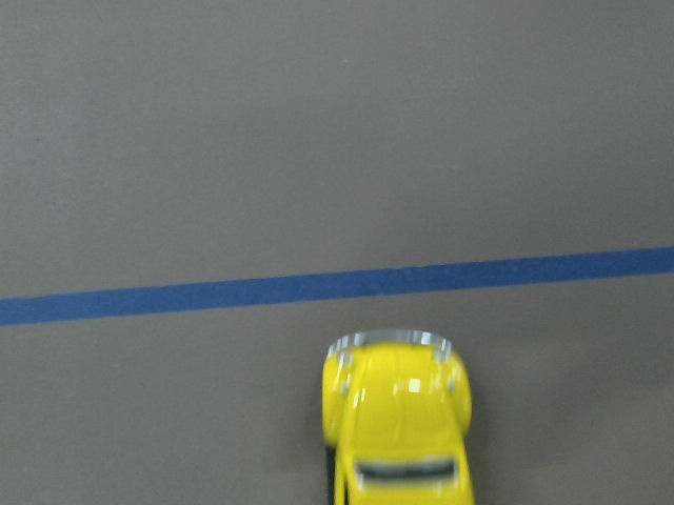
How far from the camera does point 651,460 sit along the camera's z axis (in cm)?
17.5

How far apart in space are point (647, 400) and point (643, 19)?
159mm

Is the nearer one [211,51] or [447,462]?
[447,462]

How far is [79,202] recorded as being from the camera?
18.9 centimetres

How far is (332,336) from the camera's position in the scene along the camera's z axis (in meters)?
0.18

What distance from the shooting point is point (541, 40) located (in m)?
0.21

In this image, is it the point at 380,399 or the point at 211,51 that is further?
the point at 211,51

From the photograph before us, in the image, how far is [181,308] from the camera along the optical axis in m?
0.18

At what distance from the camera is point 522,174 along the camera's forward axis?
0.20 meters

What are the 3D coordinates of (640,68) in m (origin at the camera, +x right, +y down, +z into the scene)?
(0.128, -0.078, 0.205)

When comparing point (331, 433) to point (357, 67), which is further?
point (357, 67)

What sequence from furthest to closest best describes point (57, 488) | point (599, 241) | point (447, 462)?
1. point (599, 241)
2. point (57, 488)
3. point (447, 462)

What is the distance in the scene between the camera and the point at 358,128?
198mm

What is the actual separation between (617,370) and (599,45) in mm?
135

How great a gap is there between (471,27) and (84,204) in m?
0.17

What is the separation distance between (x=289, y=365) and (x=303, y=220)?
0.181ft

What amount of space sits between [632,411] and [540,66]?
14.1 cm

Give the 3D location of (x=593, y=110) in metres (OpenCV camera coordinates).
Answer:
(0.106, -0.059, 0.201)

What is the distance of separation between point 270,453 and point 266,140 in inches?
4.66

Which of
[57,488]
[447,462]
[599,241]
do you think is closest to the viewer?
[447,462]

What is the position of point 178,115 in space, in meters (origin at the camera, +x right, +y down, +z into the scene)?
(-0.064, -0.056, 0.197)

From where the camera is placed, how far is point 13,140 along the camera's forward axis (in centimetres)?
19.3

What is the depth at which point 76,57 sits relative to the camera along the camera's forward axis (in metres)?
0.20
